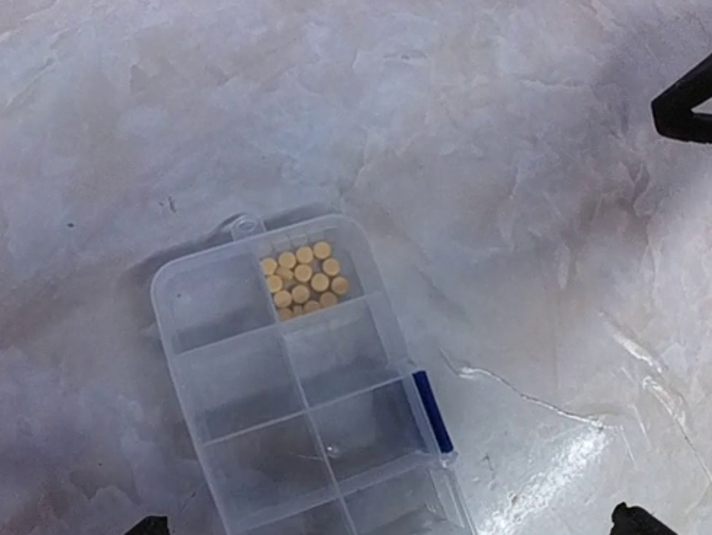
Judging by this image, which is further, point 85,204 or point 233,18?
point 233,18

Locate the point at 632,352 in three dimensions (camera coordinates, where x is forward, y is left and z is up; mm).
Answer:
(177, -107, -32)

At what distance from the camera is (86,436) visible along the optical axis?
0.458 ft

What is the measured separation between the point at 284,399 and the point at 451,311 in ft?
0.204

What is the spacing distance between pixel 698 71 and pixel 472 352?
12.7cm

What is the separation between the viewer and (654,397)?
173mm

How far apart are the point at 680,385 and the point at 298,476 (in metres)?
0.154

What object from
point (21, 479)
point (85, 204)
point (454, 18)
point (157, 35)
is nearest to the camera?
point (21, 479)

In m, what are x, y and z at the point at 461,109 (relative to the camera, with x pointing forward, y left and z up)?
(0.195, -0.041, 0.063)

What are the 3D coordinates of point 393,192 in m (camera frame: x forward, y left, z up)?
(0.179, -0.013, 0.026)

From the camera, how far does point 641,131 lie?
21.1cm

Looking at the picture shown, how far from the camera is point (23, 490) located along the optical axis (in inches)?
5.14

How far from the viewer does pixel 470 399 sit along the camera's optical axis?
0.532 ft

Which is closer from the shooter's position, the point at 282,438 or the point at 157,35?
the point at 282,438

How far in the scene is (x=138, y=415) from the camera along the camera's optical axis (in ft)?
0.475

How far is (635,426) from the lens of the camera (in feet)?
0.551

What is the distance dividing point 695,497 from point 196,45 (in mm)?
273

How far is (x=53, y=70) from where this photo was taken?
0.173 m

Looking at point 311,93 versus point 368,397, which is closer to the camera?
point 368,397

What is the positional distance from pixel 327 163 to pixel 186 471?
11.2cm

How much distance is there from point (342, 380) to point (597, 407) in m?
0.094

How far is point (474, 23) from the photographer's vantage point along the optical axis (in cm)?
21.1

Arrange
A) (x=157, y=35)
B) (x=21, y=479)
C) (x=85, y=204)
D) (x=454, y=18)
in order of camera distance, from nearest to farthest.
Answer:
1. (x=21, y=479)
2. (x=85, y=204)
3. (x=157, y=35)
4. (x=454, y=18)
